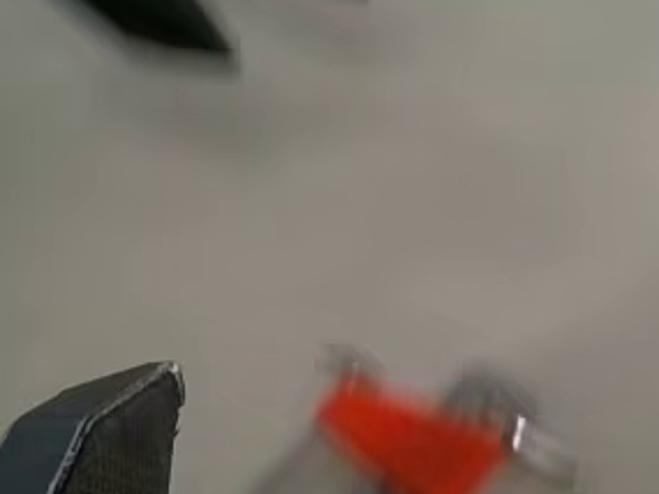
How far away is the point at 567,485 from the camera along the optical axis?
0.236m

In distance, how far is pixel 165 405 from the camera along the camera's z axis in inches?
3.77

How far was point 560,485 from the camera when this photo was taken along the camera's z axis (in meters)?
0.236

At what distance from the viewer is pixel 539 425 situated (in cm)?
25.3

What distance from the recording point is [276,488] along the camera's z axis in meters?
0.242

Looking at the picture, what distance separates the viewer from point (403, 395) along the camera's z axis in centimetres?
26.3

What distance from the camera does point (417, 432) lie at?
0.249 metres
